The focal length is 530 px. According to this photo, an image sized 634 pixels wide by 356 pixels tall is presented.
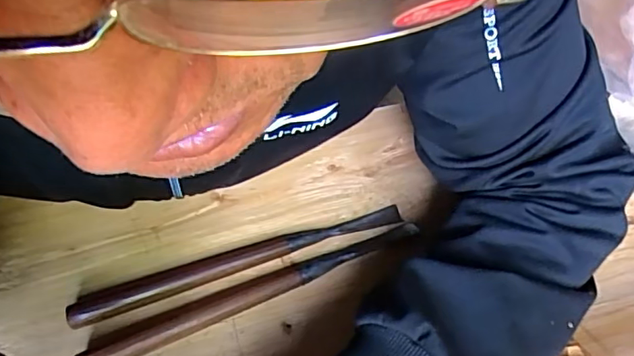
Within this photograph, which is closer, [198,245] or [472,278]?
[472,278]

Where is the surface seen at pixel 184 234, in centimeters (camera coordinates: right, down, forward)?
(-10.7, 4.6, 42.7)

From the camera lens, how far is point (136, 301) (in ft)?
1.244

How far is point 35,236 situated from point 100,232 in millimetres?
51

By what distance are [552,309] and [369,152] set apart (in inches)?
9.31

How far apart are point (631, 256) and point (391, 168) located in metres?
0.201

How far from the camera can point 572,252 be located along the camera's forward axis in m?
0.318

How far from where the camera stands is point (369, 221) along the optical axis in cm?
43.9

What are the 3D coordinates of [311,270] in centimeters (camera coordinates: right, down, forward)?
(-0.4, 6.9, 39.6)

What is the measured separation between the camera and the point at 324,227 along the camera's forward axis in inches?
17.08

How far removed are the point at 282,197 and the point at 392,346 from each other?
0.205 meters

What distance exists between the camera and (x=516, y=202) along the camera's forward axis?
1.063 feet

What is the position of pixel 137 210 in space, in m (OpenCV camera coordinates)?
(-0.149, 0.027, 0.438)

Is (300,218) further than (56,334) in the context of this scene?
Yes

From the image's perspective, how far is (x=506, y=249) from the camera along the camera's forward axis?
311 mm

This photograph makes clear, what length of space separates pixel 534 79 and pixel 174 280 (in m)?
0.278

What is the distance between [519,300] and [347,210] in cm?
18.9

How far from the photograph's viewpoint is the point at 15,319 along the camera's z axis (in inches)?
14.72

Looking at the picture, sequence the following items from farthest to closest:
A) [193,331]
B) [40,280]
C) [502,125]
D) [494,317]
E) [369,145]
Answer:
[369,145], [40,280], [193,331], [502,125], [494,317]

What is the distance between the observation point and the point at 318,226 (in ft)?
1.431

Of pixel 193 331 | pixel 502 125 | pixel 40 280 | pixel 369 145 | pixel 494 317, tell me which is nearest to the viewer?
pixel 494 317

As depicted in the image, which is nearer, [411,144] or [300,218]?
[300,218]

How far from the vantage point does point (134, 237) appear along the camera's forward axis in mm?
424
